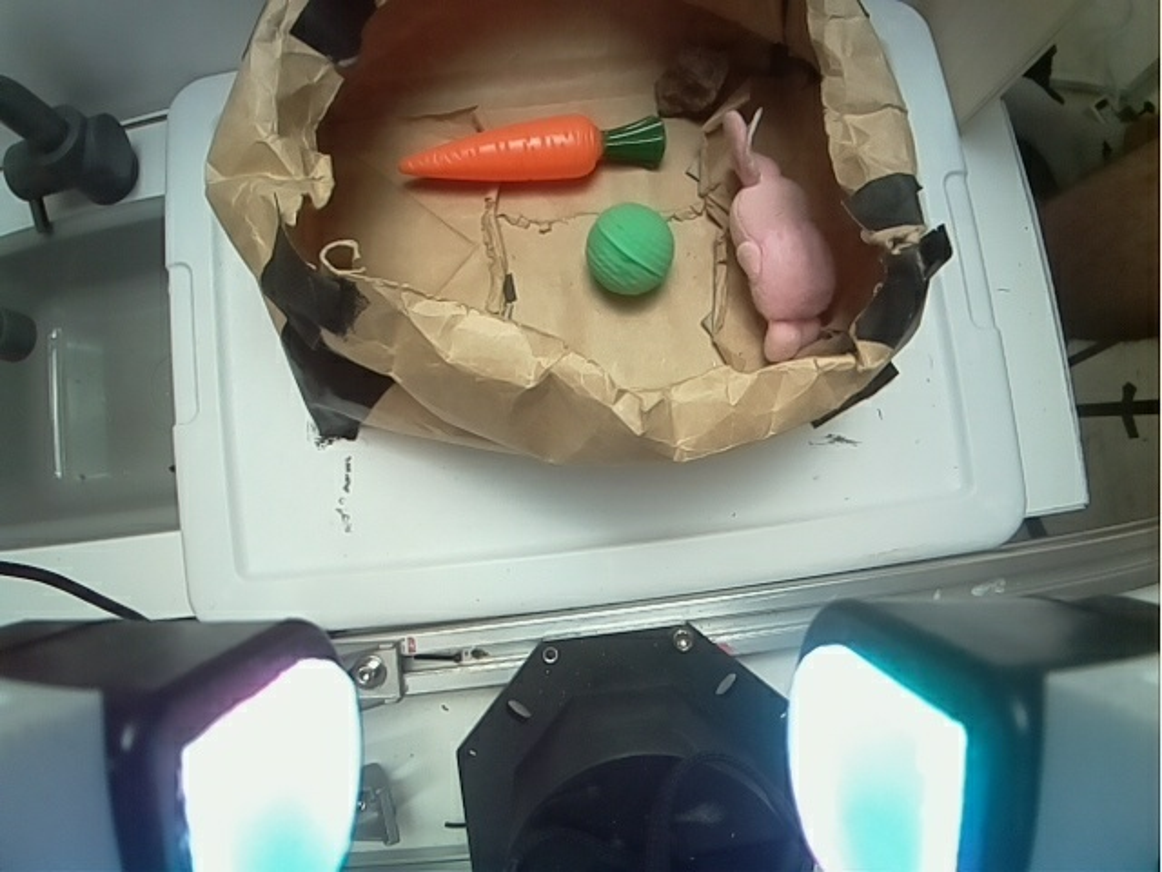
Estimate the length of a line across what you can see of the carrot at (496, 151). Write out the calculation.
Physical span ~ 12.8 cm
Edges: (403, 158), (663, 140)
Span in pixels = sqrt((663 - 403)**2 + (158 - 140)**2) = 261 px
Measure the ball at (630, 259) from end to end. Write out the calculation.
Physical span ~ 4.2 cm
Edges: (630, 204), (630, 295)
Span in pixels = 295 - 204 = 91 px
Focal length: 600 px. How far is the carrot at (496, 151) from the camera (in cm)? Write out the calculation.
Distance from the camera = focal length * physical span / span in pixels = 600 * 12.8 / 261 = 29.4 cm
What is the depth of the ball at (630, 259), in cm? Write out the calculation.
Distance from the camera = focal length * physical span / span in pixels = 600 * 4.2 / 91 = 27.7 cm
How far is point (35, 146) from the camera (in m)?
0.274
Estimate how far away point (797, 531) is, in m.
0.286
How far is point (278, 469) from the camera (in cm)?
29.2
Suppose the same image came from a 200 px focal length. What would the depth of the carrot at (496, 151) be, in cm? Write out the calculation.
Distance from the camera = focal length * physical span / span in pixels = 200 * 12.8 / 261 = 9.8 cm
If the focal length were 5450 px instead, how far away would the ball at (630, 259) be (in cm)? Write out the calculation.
Distance from the camera = focal length * physical span / span in pixels = 5450 * 4.2 / 91 = 251.5 cm
